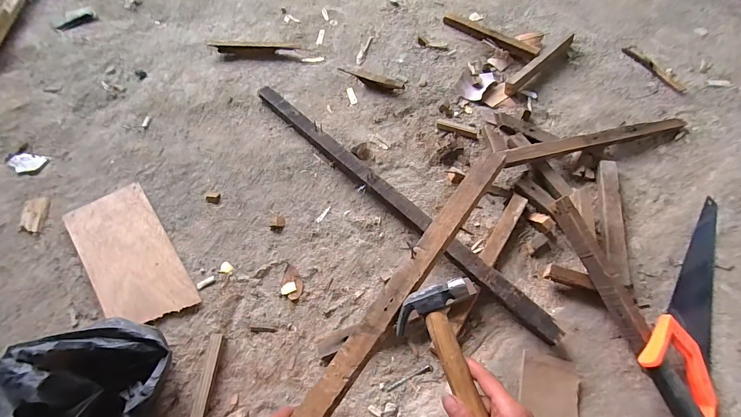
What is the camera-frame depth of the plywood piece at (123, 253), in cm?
63.3
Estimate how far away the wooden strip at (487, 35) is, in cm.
93.4
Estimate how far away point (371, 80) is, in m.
0.85
